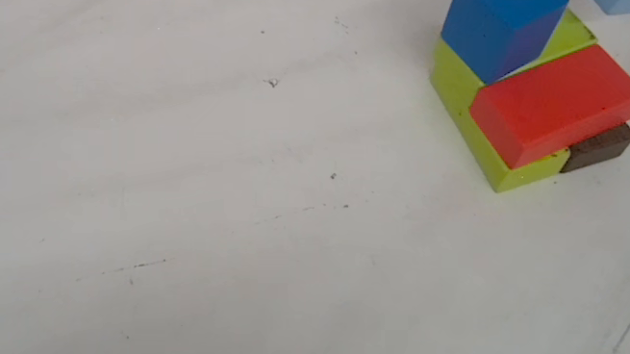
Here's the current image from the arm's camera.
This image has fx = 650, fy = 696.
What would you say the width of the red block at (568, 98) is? The estimated width of the red block at (568, 98) is 0.032 m.
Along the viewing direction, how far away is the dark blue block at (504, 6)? The distance between the camera and the dark blue block at (504, 6) comes out to 0.240 m.
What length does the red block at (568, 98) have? Along its longest axis, the red block at (568, 98) measures 0.063 m.
